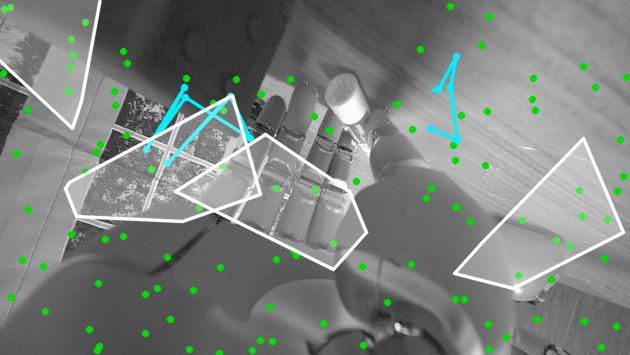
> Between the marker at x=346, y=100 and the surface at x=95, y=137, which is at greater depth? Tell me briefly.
The surface at x=95, y=137, by depth.
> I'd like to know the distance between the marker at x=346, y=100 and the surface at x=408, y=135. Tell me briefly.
Somewhere around 6.2 centimetres.
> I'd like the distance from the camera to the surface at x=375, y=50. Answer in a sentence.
I'd say 8.9 centimetres.
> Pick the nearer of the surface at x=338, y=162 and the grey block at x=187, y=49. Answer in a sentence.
The grey block at x=187, y=49 is nearer.
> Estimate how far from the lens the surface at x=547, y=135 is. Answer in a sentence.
The surface at x=547, y=135 sits about 9.2 centimetres away.
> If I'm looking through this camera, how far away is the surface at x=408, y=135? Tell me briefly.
Around 15.0 centimetres.
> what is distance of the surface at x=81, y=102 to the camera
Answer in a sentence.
Its depth is about 46.5 centimetres.
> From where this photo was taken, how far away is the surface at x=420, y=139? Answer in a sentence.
It's 14.7 centimetres away.
